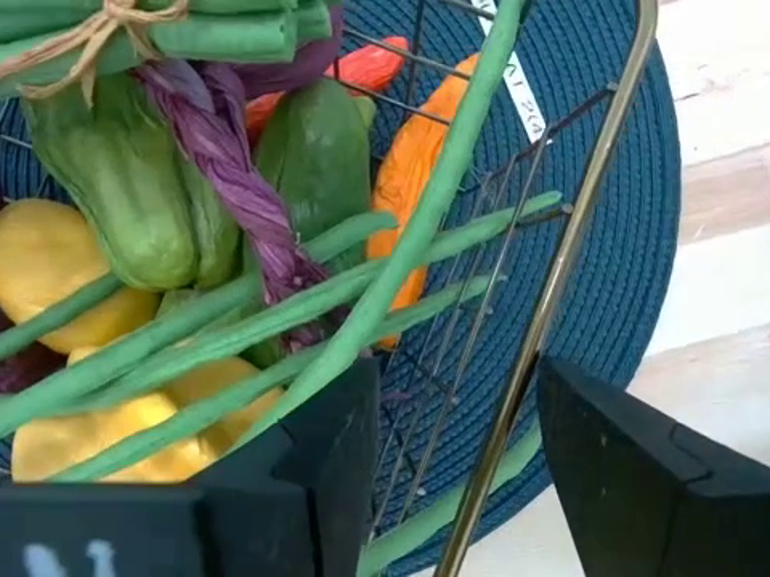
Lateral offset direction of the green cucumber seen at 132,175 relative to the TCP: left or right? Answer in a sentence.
To line up with the green cucumber seen at 132,175, the gripper must shift left.
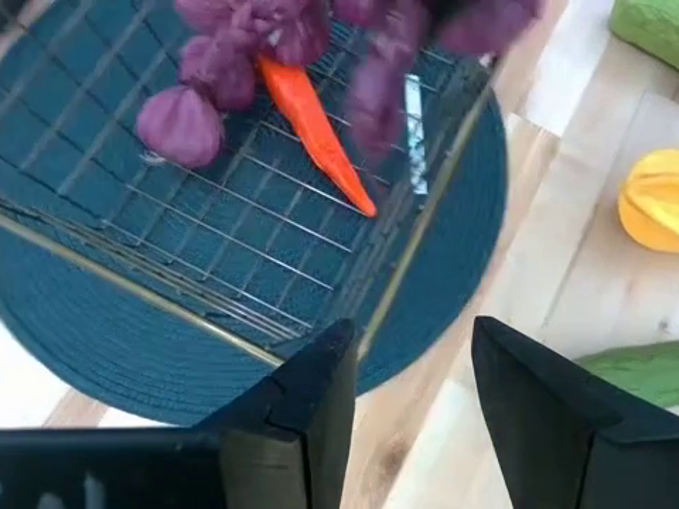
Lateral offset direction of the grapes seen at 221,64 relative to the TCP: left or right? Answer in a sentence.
To line up with the grapes seen at 221,64, the gripper must shift left.
